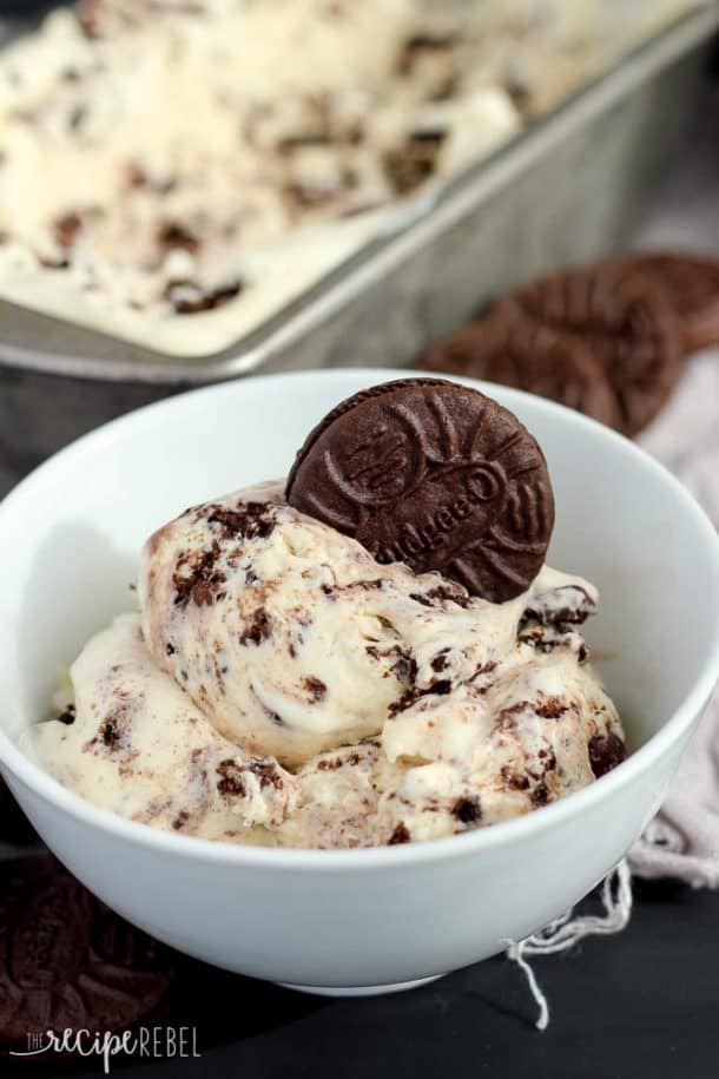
Prompt: Can you tell how far the chocolate sandwich cookie near x=433, y=482 is from the camera?
A) 53.2 cm
B) 36.0 cm
Response: B) 36.0 cm

Prompt: What is the direct line distance between point x=205, y=456 and the chocolate sandwich cookie near x=433, y=482?
A) 3.5 cm
B) 6.7 cm
Response: B) 6.7 cm

Prompt: Guess how far point x=205, y=456 is from the lens.
A) 40.9 cm
B) 20.6 cm
C) 57.7 cm
D) 29.0 cm
Response: A) 40.9 cm

Prompt: Checking: how far is point x=259, y=317 from my camera right now?
A) 48.7 cm
B) 87.3 cm
Response: A) 48.7 cm

Prompt: What's the depth of point x=237, y=333 in this frame?
A) 101.3 cm
B) 47.9 cm
C) 22.7 cm
D) 213.9 cm
Response: B) 47.9 cm

Prompt: How far is point x=275, y=302 from me, looking through this camera?
A) 11.1 cm
B) 5.3 cm
C) 49.4 cm
D) 23.4 cm
Response: C) 49.4 cm

